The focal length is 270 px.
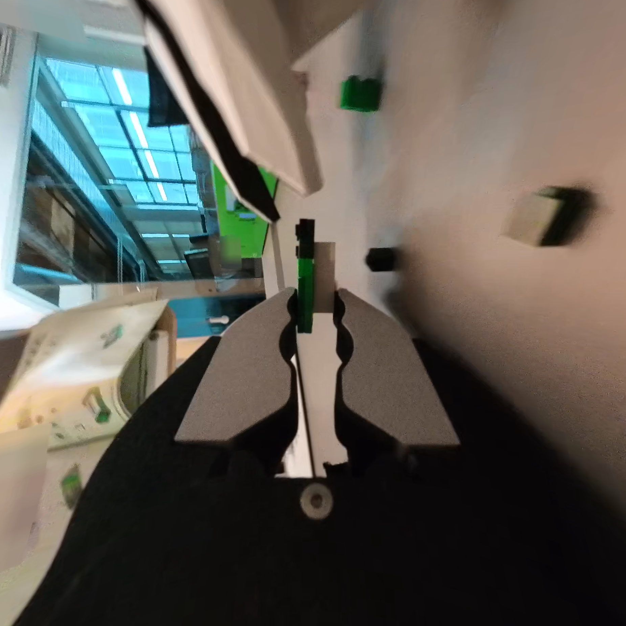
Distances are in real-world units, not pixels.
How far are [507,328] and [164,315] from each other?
389mm

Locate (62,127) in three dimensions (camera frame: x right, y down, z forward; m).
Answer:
(-3.359, -2.487, 3.670)

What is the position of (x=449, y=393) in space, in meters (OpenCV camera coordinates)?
(0.038, 0.022, 0.075)

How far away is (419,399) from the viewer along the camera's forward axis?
0.073 metres

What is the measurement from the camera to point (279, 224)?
362mm

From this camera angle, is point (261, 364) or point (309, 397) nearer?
point (261, 364)

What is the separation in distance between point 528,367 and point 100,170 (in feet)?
20.606

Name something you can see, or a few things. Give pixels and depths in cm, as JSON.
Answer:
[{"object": "booklet", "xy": [76, 373], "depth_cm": 30.9}]

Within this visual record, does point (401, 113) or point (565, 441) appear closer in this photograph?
point (565, 441)

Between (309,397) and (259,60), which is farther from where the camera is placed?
(309,397)

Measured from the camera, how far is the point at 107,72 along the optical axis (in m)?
3.462

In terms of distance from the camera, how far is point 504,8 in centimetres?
6.7

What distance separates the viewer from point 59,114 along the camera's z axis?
357.9 cm

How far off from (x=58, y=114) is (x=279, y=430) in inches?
214.97

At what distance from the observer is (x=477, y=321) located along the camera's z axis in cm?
8.3

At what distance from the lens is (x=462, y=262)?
0.285 ft

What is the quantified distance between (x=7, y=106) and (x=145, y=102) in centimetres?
182.4

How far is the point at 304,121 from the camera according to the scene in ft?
0.238
